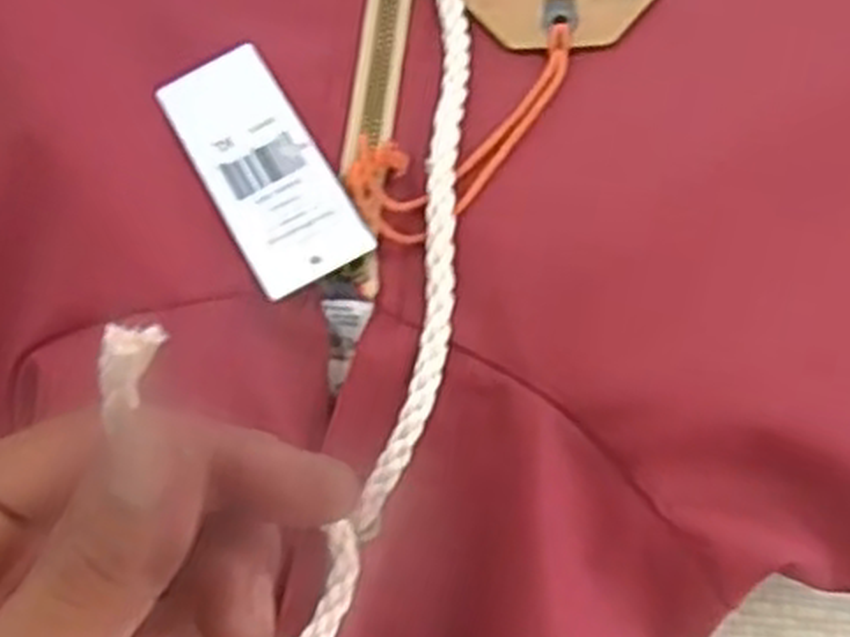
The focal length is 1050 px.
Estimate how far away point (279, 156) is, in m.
0.30
